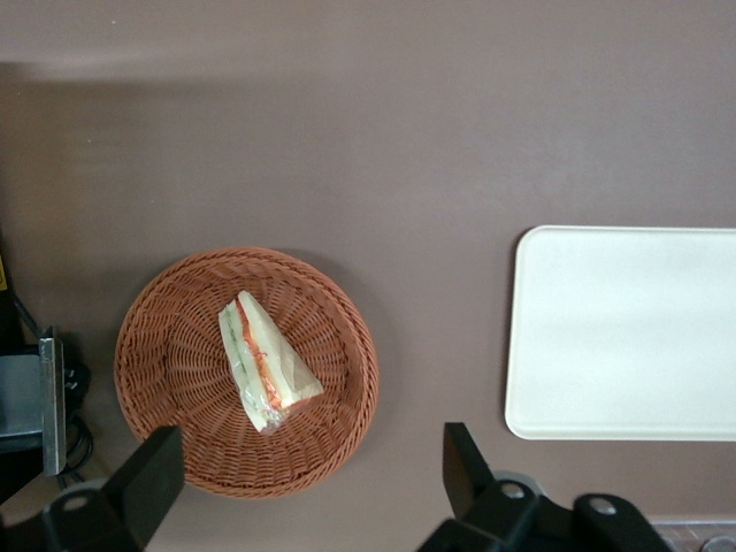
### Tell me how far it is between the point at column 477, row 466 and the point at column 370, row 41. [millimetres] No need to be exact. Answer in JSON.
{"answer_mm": 485}

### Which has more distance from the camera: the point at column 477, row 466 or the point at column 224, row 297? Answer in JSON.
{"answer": "point at column 224, row 297"}

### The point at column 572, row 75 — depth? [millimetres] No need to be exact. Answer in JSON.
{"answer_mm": 494}

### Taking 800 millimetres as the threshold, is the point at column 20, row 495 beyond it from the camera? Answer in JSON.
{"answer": false}

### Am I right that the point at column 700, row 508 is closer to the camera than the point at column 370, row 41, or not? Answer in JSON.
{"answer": false}

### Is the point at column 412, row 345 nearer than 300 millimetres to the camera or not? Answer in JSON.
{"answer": false}

